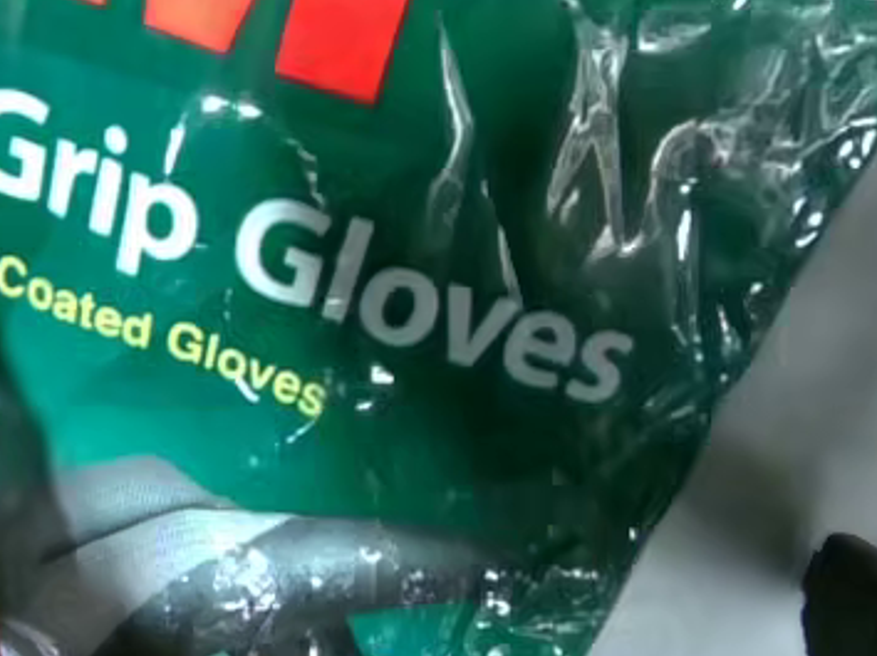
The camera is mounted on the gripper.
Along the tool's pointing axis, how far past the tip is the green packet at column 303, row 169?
0.017 m.
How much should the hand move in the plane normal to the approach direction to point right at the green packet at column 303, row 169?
Left 0.009 m / up 0.046 m.
